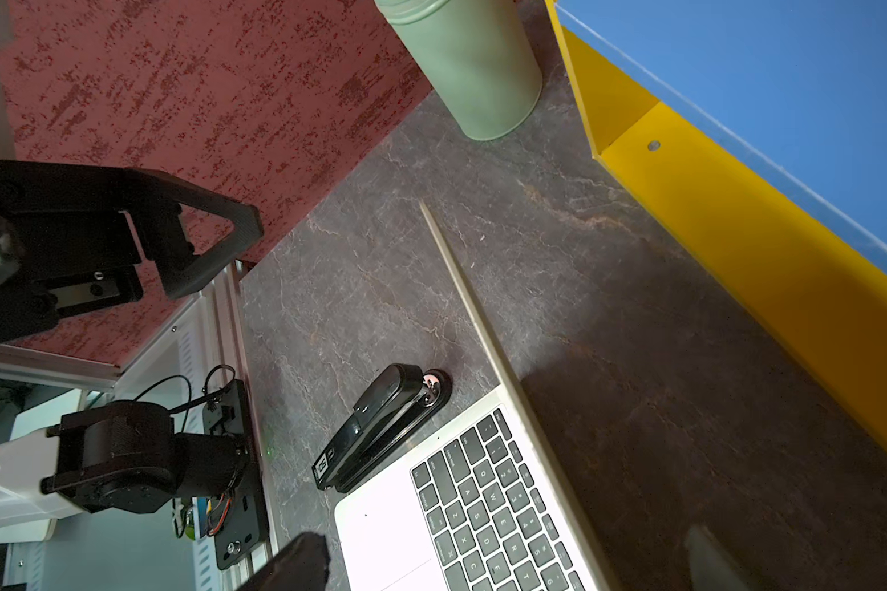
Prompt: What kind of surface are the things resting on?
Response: They are on a dark grey-brown surface with a veined, stone-like pattern.

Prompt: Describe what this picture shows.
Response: A partly open laptop, a black stapler, a pale green cylindrical container and a yellow and blue object are on a dark tabletop, with black robot parts at the left.

Prompt: how long is the black stapler at (385, 423)
Tell me briefly.
Response: About 0.147 metres.

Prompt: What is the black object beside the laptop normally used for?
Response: It is normally used for fastening sheets of paper together with staples.

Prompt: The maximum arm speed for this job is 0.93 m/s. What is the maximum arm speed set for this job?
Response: The maximum arm speed is 0.93 m/s.

